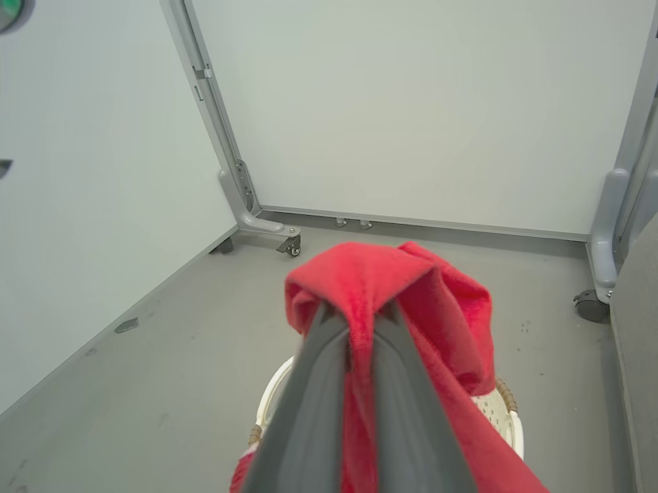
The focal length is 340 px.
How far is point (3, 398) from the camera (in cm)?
57.1
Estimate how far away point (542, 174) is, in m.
0.714
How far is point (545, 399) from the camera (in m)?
0.534
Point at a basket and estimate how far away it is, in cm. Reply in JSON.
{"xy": [497, 405], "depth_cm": 40.9}
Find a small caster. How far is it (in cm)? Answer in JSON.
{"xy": [591, 309], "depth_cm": 63.5}
